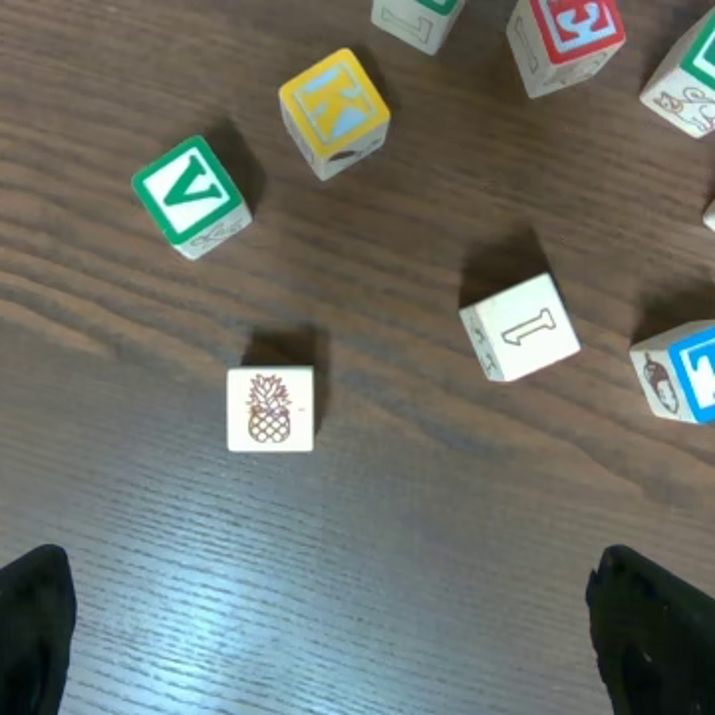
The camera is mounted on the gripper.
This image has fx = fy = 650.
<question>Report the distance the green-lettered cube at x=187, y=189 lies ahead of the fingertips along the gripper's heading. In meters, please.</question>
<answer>0.160 m</answer>
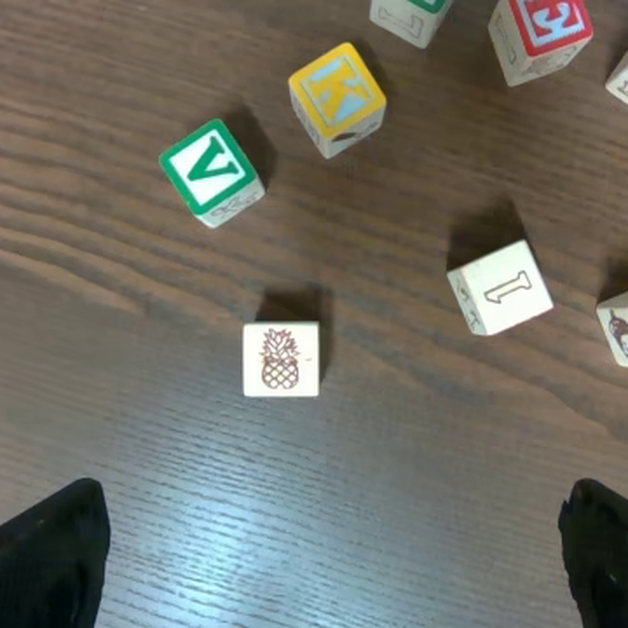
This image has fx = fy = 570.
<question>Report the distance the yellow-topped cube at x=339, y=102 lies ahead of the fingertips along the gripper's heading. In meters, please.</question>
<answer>0.172 m</answer>
